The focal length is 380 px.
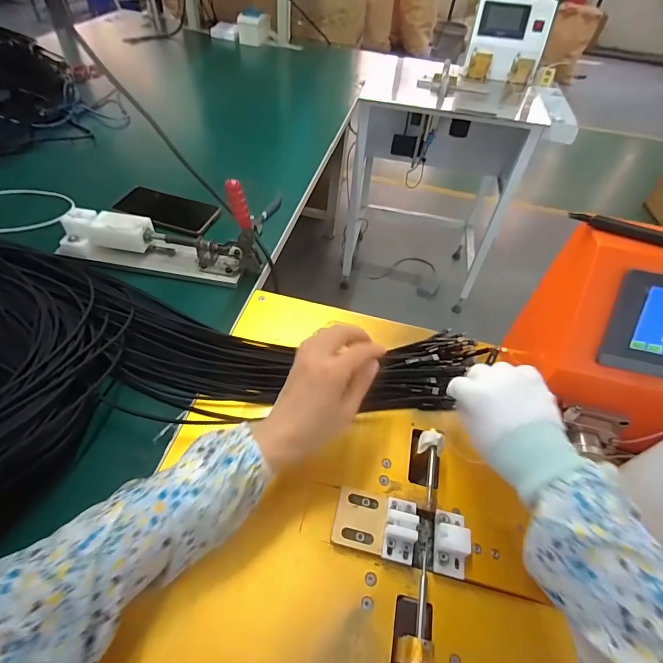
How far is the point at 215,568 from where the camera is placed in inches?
12.48

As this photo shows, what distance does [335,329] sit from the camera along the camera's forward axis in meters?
0.35

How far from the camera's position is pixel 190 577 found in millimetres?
310

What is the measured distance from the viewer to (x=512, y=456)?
0.29 m

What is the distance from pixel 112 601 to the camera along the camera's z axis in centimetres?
24.3

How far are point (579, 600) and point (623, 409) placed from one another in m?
0.22

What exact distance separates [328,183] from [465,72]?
0.66 meters

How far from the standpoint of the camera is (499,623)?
1.014 ft

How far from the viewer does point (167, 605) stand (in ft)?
0.97

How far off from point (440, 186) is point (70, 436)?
96.67 inches

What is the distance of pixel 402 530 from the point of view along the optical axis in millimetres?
330

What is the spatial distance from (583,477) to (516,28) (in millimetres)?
1386

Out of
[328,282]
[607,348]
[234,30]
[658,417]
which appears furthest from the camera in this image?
[328,282]

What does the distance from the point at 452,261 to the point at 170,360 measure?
1.64 meters

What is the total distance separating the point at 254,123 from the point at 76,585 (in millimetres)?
1623

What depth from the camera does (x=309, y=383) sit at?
31.4 centimetres

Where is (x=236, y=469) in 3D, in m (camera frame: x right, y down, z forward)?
(-0.072, 0.105, 0.289)

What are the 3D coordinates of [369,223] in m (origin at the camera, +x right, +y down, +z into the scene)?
(0.178, -0.502, 1.775)

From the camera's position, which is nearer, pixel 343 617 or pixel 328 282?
pixel 343 617

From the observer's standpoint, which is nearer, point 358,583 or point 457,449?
point 358,583

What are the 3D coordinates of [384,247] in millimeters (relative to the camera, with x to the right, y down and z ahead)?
(254, -404, 1838)

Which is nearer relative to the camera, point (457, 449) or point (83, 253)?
point (457, 449)

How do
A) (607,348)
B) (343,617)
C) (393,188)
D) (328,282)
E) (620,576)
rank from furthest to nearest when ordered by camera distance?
(393,188)
(328,282)
(607,348)
(343,617)
(620,576)
